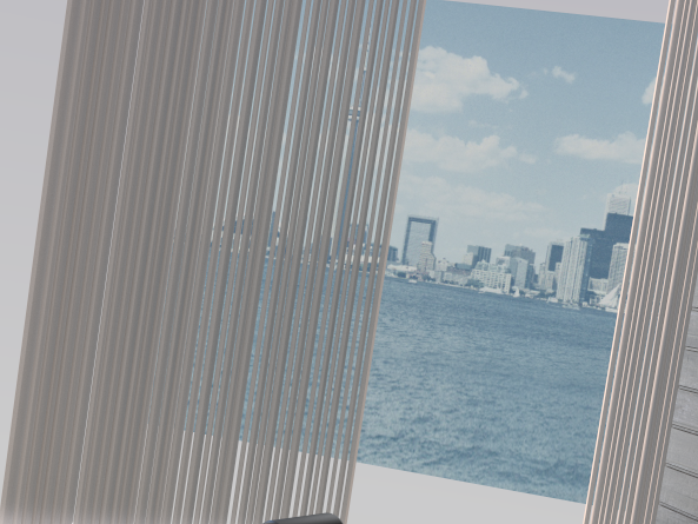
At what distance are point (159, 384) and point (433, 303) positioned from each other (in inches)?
1167

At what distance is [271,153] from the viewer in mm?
3306

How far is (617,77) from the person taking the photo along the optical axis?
31.9 metres

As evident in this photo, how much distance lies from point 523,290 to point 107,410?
29.7 meters

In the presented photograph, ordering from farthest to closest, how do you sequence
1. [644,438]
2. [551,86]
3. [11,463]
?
[551,86] → [644,438] → [11,463]

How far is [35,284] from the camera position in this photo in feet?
10.1

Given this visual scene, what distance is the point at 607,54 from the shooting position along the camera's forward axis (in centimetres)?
3197

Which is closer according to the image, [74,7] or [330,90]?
[74,7]

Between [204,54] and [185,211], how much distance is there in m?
0.48

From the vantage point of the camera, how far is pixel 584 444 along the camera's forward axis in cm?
3174

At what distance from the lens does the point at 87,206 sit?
10.3 ft

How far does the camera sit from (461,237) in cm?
3258

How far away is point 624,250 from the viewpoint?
104 feet

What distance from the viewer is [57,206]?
3089 millimetres

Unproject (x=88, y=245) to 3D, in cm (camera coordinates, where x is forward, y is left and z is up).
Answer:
(313, 78, 5)

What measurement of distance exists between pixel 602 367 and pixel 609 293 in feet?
7.45

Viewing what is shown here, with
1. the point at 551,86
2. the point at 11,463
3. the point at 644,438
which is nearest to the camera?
the point at 11,463

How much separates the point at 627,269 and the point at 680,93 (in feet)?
2.16

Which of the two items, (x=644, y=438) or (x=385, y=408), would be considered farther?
(x=385, y=408)

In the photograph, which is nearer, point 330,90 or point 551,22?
point 330,90

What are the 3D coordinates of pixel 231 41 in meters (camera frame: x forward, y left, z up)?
(3.24, 0.36, 0.67)

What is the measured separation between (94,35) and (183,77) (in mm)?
280

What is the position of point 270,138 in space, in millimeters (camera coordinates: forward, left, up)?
(3312, 248, 387)
